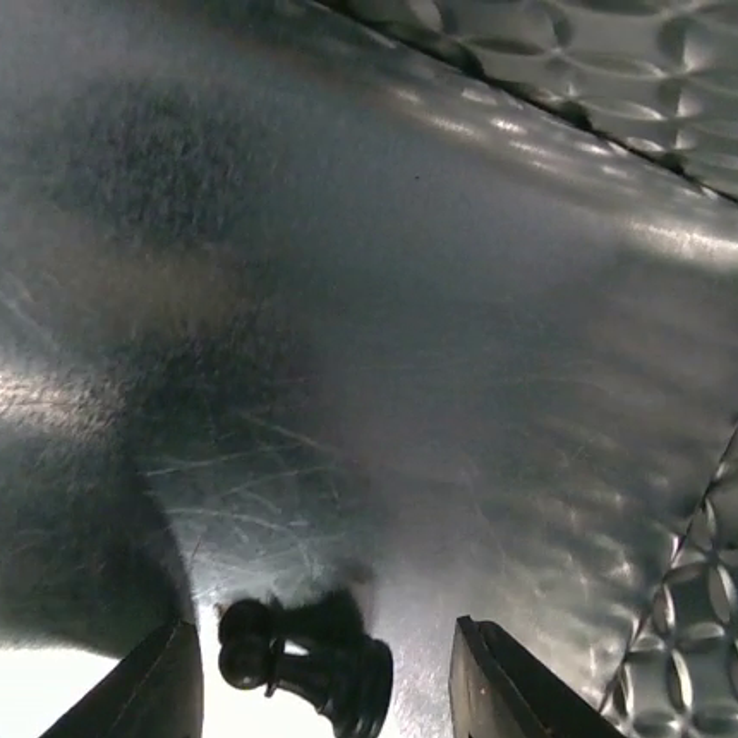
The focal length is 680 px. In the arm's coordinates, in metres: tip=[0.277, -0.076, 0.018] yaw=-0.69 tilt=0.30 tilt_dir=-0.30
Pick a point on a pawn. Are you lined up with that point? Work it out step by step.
Pawn: at (342, 673)
Where the gripper would land: (327, 659)
Error right in the picture ≈ 0.002 m
Error up in the picture ≈ -0.002 m
Picture right, in the arm's axes = (cos(yaw), sin(yaw)) = (cos(-0.69), sin(-0.69)) = (0.771, -0.637)
Picture up, in the arm's axes = (-sin(yaw), cos(yaw)) = (0.637, 0.771)
Move = error right × picture right + error up × picture up = 0.002 × (0.771, -0.637) + (-0.002) × (0.637, 0.771) = (0.000, -0.003) m
Goal = tip + move = (0.277, -0.076) + (0.000, -0.003) = (0.277, -0.079) m
Distance to move = √(0.000² + (-0.003)²) = 0.003 m
Lined up (within 0.02 m)? 0.003 < 0.02, so yes
